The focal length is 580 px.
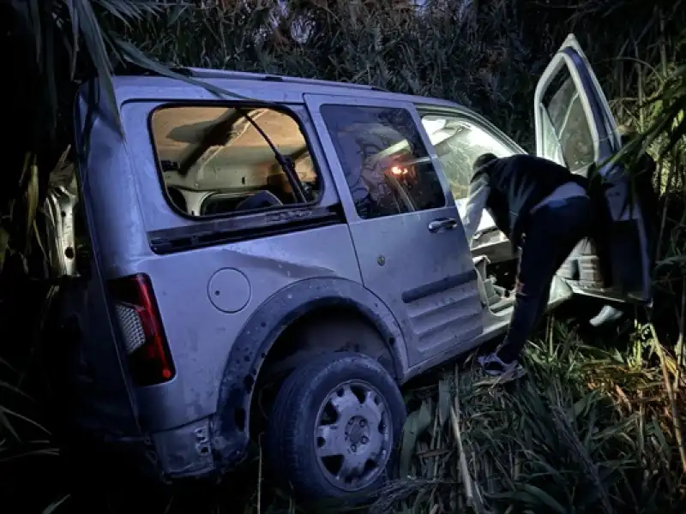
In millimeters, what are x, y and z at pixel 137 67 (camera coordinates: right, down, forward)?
(-889, -822, 2492)

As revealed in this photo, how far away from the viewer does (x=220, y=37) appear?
649 centimetres

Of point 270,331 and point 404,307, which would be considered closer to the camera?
point 270,331

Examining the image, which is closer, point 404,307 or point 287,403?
point 287,403

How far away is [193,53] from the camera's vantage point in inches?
237

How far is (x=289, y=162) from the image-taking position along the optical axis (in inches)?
106

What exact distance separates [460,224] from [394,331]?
83 cm

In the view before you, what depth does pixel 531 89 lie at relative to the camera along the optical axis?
18.9 feet

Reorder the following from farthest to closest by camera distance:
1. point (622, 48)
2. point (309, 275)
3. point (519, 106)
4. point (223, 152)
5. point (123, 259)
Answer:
1. point (519, 106)
2. point (622, 48)
3. point (223, 152)
4. point (309, 275)
5. point (123, 259)

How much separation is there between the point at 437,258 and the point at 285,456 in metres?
1.33

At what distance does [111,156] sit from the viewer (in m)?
2.10

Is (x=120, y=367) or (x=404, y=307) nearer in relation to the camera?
(x=120, y=367)

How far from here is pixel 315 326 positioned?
260 cm

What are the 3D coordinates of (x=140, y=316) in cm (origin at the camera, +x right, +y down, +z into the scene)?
(-71, 21, 202)

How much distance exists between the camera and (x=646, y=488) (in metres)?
2.23

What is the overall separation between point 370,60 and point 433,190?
4325 millimetres

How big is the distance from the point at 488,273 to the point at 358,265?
80.5 inches

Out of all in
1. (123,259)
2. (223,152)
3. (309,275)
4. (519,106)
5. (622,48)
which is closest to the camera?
(123,259)

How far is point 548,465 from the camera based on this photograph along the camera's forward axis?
2.38 meters

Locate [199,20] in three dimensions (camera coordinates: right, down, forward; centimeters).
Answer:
(-157, -259, 630)

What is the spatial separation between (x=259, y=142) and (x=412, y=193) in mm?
857

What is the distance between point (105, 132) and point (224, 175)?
143 cm

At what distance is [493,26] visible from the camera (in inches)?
267
